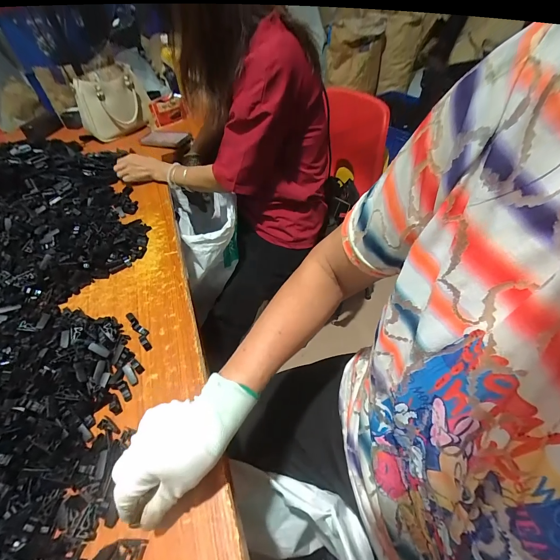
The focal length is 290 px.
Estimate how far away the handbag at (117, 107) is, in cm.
98.8
